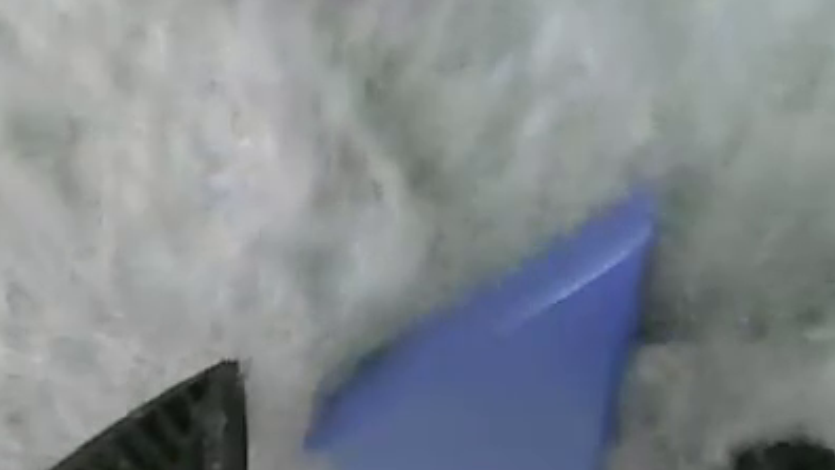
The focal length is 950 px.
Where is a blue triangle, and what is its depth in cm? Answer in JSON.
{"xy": [509, 393], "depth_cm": 11.4}
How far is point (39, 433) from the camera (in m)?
0.14
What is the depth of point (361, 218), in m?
0.11
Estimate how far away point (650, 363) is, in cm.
11.4
